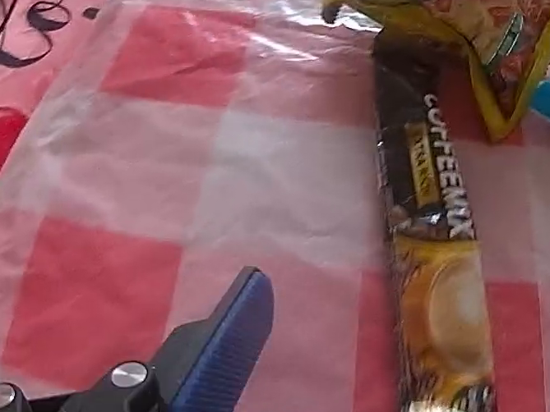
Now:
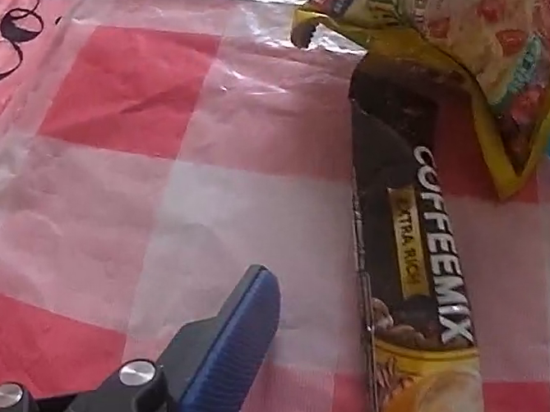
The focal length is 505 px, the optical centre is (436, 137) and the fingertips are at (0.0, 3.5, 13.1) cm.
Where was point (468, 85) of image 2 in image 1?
[465, 51]
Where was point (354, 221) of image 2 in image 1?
[377, 151]
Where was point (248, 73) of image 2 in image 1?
[284, 44]
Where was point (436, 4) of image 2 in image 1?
out of view
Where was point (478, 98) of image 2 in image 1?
[473, 60]
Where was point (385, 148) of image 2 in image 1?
[401, 96]
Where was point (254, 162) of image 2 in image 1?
[292, 111]
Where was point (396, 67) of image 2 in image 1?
[407, 40]
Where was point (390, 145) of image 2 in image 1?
[404, 94]
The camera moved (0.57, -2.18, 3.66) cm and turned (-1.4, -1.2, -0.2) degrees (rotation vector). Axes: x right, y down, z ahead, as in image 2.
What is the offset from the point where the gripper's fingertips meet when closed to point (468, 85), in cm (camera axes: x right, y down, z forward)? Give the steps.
Same point in image 1: (465, 51)
Lens distortion: small
Corrected for the turn = (465, 51) rotated by (1.4, 1.2, 0.2) degrees = (476, 38)
Shift in y = 38 - 85 = -47 px
Pixels from centre = 38 - 137 = -99 px
Depth = (focal length · move down - pixels from centre · move ahead) / shift = (505 · (-2.18) - (-99) · 3.66) / (-47) = (-1100.9 - (-362.34)) / (-47) = -738.56 / (-47) = 15.7 cm
Right of the camera = (x - centre x) · depth / focal length = (468 - 436) · 15.7 / 505 = 1.0 cm
Down from the camera = (y - centre y) · depth / focal length = (85 - 137) · 15.7 / 505 = -1.6 cm
Offset = (right, down, depth) - fingertips = (1.0, -1.6, 15.7) - (0.0, 3.5, 13.1) = (1.0, -5.1, 2.6) cm
Between the fingers? no
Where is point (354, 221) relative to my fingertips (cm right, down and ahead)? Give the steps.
Same point in image 1: (377, 151)
Lens distortion: small
Corrected for the turn = (377, 151) rotated by (1.4, 1.2, 0.2) degrees = (388, 138)
Shift in y = 138 - 221 = -83 px
Pixels from centre = 138 - 137 = 1 px
Depth = (focal length · move down - pixels from centre · move ahead) / shift = (505 · (-2.18) - 1 · 3.66) / (-83) = (-1100.9 - 3.66) / (-83) = -1104.56 / (-83) = 13.3 cm
Right of the camera = (x - centre x) · depth / focal length = (354 - 436) · 13.3 / 505 = -2.2 cm
Down from the camera = (y - centre y) · depth / focal length = (221 - 137) · 13.3 / 505 = 2.2 cm
Offset = (right, down, depth) - fingertips = (-2.2, 2.2, 13.3) - (0.0, 3.5, 13.1) = (-2.2, -1.3, 0.2) cm
Between the fingers? maybe
